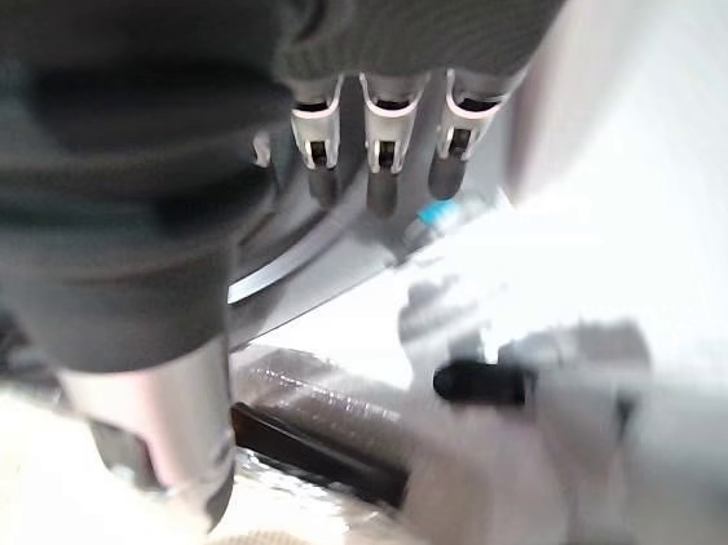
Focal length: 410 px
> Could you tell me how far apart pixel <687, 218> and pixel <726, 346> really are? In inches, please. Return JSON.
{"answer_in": 3.7}
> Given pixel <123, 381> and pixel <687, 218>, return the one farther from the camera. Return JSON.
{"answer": "pixel <687, 218>"}
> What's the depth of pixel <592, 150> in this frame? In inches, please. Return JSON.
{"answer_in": 12.2}
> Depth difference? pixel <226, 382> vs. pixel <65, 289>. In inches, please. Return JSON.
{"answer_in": 1.1}
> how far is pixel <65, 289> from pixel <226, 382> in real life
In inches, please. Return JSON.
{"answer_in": 1.5}
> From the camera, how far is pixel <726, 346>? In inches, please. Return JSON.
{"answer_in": 11.8}
